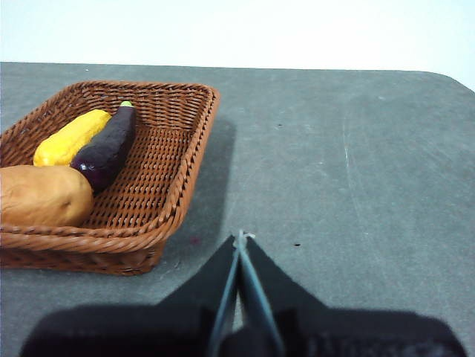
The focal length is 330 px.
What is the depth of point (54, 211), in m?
0.247
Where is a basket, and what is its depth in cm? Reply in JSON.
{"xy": [137, 212], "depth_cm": 30.6}
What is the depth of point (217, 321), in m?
0.076
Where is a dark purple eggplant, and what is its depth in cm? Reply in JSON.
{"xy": [101, 159], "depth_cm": 30.9}
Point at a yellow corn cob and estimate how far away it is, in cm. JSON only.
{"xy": [56, 150], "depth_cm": 31.4}
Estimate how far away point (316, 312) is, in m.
0.057
